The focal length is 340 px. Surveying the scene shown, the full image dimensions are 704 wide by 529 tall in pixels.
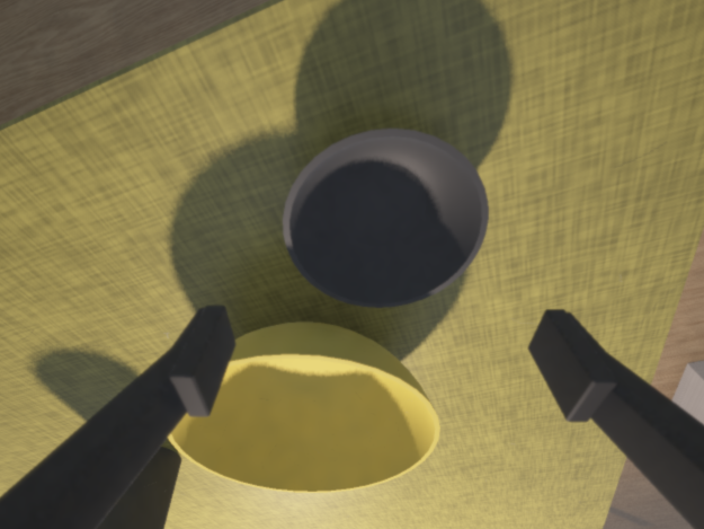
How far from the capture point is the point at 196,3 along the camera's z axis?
2.299 feet

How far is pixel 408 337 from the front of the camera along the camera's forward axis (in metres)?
0.24

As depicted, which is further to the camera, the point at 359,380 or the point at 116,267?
the point at 359,380

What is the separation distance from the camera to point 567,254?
0.20 meters

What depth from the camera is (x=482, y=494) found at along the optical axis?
0.42 meters

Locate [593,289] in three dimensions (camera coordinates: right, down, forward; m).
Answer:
(0.155, 0.016, 0.217)

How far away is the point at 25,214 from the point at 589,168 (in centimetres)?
29.8

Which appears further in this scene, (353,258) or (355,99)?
(353,258)

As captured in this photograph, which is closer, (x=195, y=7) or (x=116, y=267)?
(x=116, y=267)

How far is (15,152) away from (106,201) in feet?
0.14

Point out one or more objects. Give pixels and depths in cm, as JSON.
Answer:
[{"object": "bowl", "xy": [385, 218], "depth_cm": 18.0}, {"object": "cup", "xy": [144, 500], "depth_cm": 30.0}]

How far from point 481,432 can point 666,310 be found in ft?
0.61

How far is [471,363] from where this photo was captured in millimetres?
262

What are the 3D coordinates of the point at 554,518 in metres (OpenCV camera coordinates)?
(0.286, 0.358, 0.474)

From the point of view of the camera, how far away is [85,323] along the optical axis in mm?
232

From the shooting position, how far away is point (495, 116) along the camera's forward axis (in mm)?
154

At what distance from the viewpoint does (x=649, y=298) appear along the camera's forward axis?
0.730 ft

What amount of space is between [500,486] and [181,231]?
454 mm
